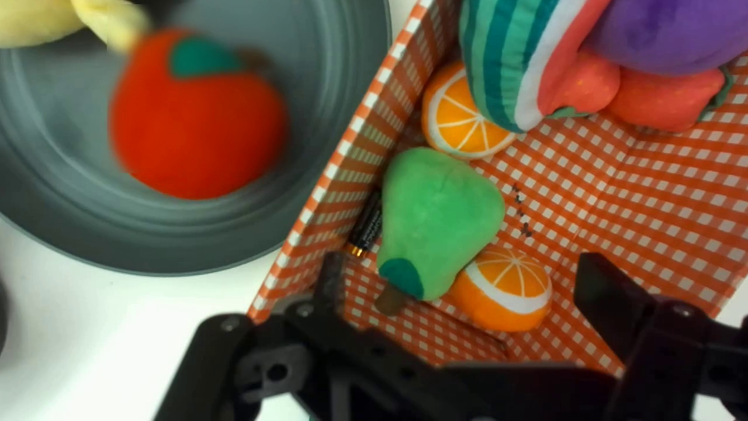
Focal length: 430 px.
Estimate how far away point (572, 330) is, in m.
0.25
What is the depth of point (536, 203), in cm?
27.4
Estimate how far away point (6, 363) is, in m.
0.29
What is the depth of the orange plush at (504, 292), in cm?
24.8
